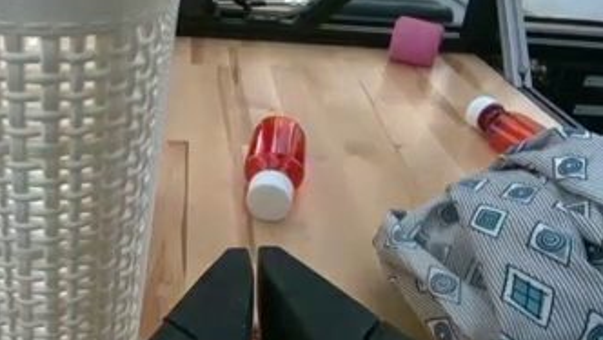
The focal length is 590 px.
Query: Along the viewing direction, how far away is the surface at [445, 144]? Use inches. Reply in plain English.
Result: The camera is 21.4 in from the surface at [445, 144].
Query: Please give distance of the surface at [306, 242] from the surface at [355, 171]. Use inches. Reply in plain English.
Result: That's roughly 4.4 in.
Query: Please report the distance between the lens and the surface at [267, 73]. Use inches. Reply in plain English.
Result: The camera is 25.1 in from the surface at [267, 73].
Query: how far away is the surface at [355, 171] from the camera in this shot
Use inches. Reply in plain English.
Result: About 18.6 in from the camera.
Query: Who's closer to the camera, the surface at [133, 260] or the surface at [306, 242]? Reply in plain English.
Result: Pretty sure it's the surface at [133, 260].
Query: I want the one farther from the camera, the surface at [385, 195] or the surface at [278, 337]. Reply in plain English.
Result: The surface at [385, 195] is the more distant one.
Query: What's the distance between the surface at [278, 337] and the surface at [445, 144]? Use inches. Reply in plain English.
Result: Around 18.8 in.
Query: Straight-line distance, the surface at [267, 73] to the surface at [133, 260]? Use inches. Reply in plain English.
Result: Just about 19.7 in.
